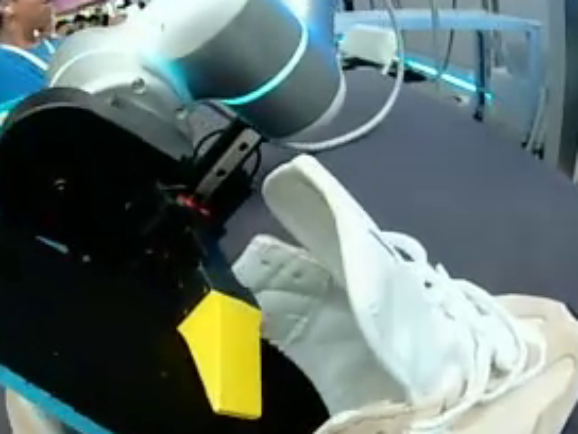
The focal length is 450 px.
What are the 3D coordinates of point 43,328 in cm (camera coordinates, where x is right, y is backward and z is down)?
(-6.4, -10.2, 2.8)

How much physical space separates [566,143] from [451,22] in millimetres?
796

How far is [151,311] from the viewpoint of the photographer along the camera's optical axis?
0.145 metres

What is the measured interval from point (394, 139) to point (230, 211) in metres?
0.447

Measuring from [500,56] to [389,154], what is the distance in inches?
106.91

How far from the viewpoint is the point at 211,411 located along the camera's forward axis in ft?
0.419

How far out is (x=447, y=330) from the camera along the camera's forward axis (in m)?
0.156

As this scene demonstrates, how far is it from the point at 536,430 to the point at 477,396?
0.156ft

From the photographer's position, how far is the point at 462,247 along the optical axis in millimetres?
371

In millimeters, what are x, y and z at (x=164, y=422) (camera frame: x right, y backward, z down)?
(-33, -110, 56)

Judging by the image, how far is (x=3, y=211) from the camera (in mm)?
170

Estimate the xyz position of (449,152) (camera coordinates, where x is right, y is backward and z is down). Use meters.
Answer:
(0.209, -0.557, -0.088)

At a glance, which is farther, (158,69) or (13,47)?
(13,47)

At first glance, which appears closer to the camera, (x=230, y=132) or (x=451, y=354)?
(x=451, y=354)

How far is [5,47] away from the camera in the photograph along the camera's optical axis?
3.757 ft

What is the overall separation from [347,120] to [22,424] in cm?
63.5

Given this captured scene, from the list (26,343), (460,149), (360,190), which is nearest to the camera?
(26,343)

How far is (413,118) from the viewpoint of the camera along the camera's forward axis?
68.2 cm

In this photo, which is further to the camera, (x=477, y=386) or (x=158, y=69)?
(x=158, y=69)

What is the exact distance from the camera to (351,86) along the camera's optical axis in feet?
2.912

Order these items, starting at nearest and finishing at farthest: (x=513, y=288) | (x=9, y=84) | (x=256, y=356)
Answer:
(x=256, y=356) < (x=513, y=288) < (x=9, y=84)

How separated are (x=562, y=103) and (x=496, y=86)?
3.945ft

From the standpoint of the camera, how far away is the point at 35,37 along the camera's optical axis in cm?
120.1
